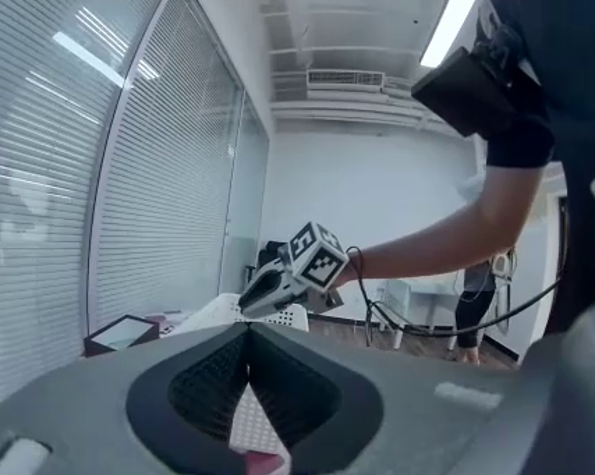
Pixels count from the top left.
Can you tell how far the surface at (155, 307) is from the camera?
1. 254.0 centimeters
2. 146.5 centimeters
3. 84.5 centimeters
3. 84.5 centimeters
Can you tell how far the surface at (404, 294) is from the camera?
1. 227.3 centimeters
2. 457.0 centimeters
1. 227.3 centimeters
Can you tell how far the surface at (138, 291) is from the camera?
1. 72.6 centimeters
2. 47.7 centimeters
1. 72.6 centimeters
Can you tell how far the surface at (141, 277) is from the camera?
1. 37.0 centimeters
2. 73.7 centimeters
2. 73.7 centimeters
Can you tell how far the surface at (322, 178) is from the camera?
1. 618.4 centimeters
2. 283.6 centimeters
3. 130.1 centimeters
2. 283.6 centimeters
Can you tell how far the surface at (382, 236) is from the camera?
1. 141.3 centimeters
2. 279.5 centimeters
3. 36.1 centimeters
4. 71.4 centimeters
2. 279.5 centimeters
